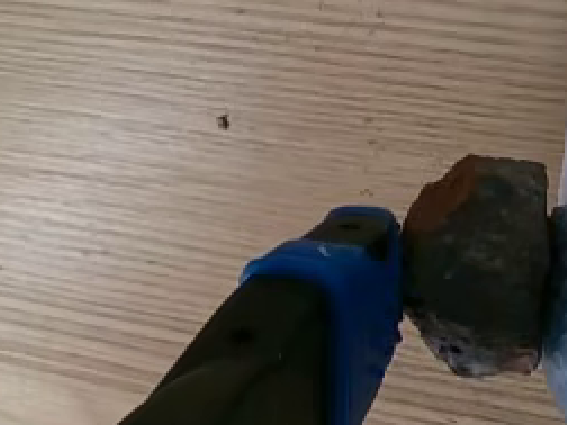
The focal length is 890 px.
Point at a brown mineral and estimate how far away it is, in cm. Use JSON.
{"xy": [480, 246], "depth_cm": 12.4}
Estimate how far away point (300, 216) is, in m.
0.140
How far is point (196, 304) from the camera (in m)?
0.154
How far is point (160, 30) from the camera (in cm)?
13.2
